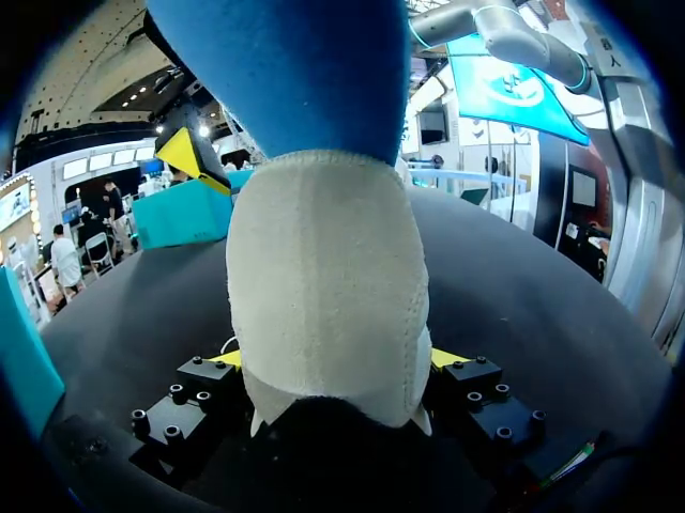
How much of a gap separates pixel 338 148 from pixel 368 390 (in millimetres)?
66

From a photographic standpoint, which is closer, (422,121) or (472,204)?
(472,204)

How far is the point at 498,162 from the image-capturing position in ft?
9.160

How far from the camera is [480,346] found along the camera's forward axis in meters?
0.135

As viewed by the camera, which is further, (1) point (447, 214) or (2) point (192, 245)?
(1) point (447, 214)

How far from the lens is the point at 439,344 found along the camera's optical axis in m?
0.145

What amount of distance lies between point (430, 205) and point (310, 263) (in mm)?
599

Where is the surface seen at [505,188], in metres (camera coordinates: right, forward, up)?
(2.085, 2.190, 0.926)

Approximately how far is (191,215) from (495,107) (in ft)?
5.054

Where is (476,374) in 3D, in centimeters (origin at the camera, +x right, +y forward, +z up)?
(5.0, 6.4, -4.1)

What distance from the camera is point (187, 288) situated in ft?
0.816

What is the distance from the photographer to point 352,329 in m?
0.055

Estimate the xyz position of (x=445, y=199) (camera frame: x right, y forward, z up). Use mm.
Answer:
(340, 657, 203)

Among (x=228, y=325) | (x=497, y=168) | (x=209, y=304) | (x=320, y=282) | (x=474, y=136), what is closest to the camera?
(x=320, y=282)

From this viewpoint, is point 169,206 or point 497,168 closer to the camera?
point 169,206

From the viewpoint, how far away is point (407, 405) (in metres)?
0.058

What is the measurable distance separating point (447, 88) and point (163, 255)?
5665 millimetres

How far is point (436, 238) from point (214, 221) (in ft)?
1.378

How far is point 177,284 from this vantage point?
25.8 centimetres

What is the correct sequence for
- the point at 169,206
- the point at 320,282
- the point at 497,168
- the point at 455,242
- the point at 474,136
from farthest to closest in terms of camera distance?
the point at 474,136 → the point at 497,168 → the point at 169,206 → the point at 455,242 → the point at 320,282

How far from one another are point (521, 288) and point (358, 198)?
243mm

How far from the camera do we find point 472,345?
0.137 meters

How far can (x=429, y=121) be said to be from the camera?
4363 mm
